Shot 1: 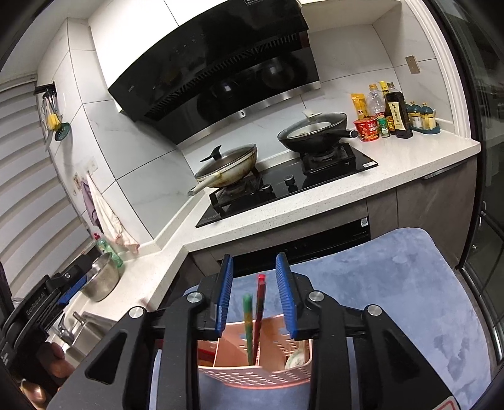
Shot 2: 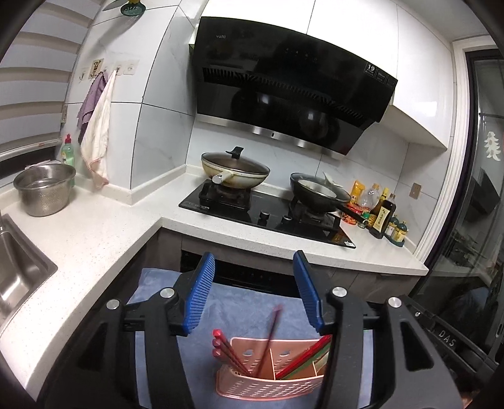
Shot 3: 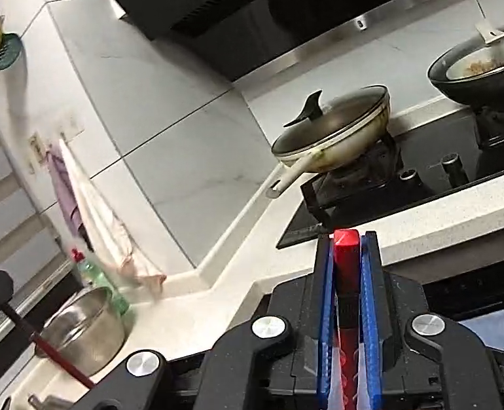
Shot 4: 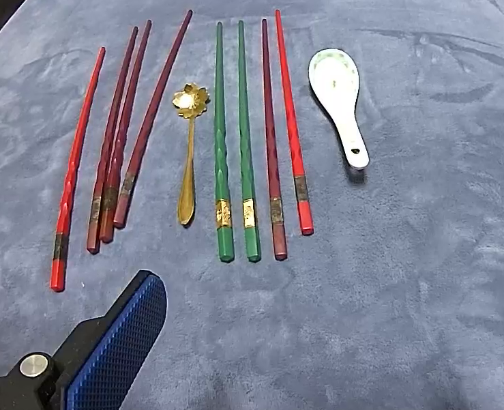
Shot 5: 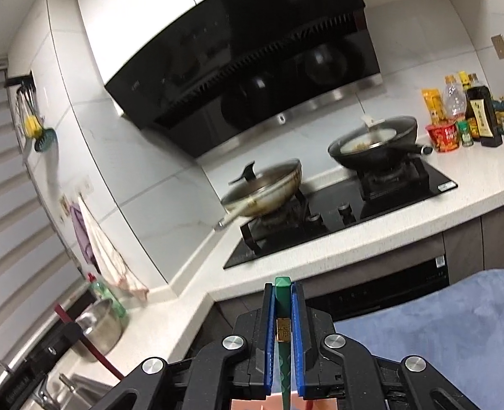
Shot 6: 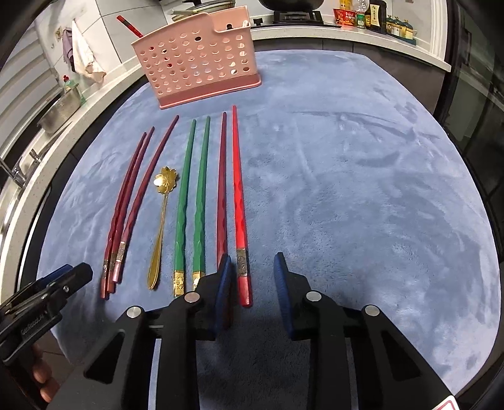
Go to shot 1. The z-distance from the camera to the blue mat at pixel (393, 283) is 28 centimetres.
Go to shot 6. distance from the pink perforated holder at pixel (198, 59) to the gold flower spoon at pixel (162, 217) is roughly 23 centimetres
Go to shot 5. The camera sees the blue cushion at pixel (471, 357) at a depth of 22 centimetres.
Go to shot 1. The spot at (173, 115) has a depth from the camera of 87 centimetres.
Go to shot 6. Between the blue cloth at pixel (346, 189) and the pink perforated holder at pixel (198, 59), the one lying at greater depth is the pink perforated holder.
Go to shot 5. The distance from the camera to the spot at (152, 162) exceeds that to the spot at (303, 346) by 88 centimetres.
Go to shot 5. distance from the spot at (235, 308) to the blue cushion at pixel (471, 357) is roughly 66 centimetres
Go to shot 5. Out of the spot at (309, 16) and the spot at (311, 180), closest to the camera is the spot at (309, 16).
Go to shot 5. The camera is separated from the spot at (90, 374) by 58 centimetres.
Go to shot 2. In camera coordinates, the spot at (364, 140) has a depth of 105 centimetres.
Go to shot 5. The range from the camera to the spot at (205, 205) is 118 centimetres.
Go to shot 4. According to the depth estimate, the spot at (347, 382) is 20 centimetres from the camera.
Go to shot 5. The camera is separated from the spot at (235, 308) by 75 centimetres.
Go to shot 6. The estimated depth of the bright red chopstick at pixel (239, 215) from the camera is 15 centimetres.
